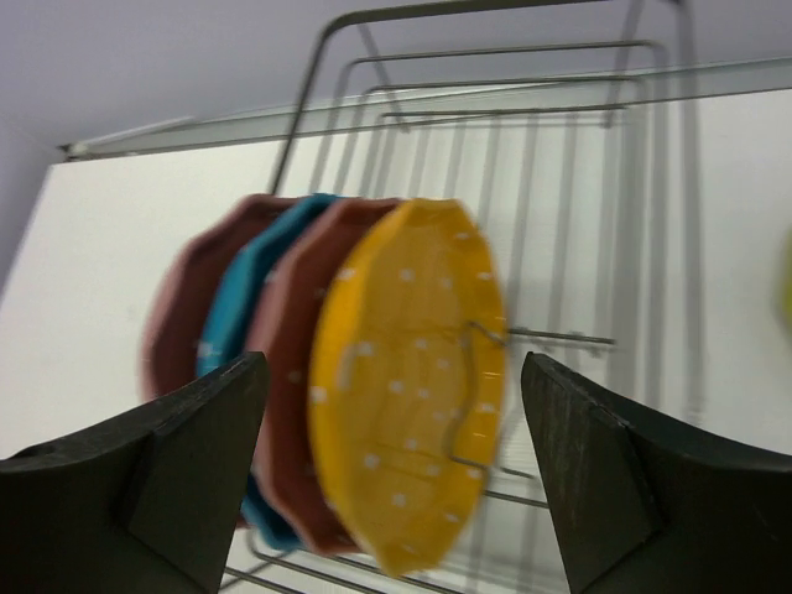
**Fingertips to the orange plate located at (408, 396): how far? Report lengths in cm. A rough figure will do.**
11 centimeters.

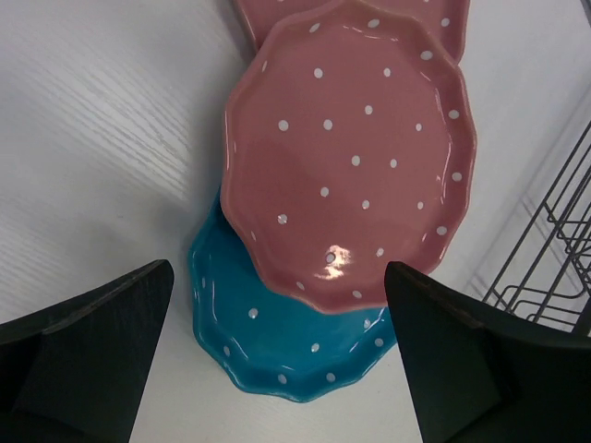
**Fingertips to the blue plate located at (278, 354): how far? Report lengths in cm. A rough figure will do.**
14 centimeters.

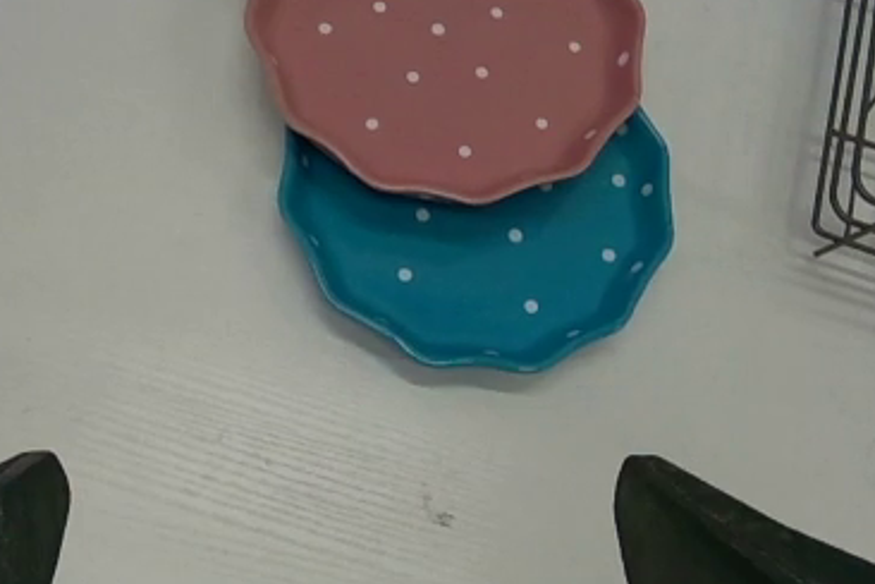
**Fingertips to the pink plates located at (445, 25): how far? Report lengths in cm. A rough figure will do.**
36 centimeters.

